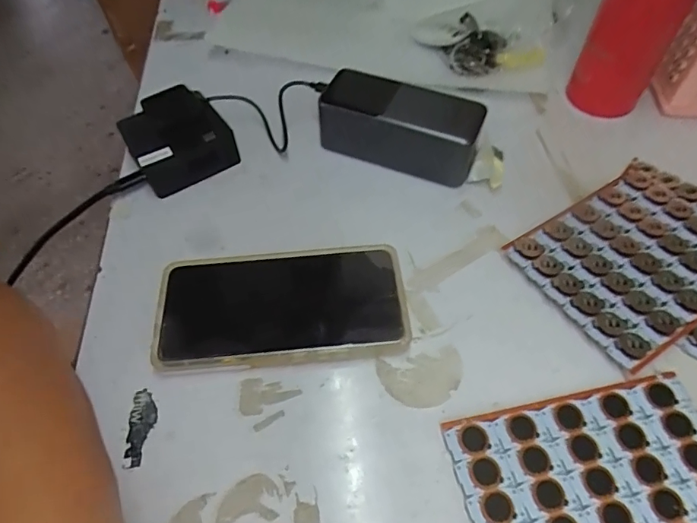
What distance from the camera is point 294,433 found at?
287 mm

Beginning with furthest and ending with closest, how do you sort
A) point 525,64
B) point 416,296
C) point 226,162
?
point 525,64 > point 226,162 > point 416,296

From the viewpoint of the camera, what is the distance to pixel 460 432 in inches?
11.08

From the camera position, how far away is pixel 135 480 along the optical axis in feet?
0.893

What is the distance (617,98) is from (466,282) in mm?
253

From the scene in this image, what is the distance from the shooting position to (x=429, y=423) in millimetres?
289

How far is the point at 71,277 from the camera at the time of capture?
1293 mm

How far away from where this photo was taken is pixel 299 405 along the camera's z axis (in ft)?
0.972

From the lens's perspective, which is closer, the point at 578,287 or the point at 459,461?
the point at 459,461

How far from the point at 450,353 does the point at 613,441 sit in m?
0.104

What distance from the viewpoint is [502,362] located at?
12.21 inches

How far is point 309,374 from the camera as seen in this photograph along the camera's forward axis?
305 millimetres

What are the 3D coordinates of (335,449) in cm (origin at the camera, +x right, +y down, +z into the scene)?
(-0.8, 11.1, 28.2)

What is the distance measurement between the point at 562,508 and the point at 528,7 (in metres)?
0.495

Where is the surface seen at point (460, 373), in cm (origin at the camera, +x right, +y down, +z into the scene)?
(7.2, 7.2, 30.6)

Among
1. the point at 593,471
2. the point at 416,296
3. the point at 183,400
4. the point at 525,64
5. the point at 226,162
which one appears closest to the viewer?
the point at 593,471

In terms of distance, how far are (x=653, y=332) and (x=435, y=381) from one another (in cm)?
14.7

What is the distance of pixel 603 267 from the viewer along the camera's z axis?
33.9 centimetres

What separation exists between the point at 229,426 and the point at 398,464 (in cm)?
10.3

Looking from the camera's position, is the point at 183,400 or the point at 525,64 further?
the point at 525,64

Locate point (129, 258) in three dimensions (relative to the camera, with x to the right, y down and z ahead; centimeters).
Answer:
(-19.3, -0.2, 42.1)

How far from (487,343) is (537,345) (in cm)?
3.2

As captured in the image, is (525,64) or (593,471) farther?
(525,64)
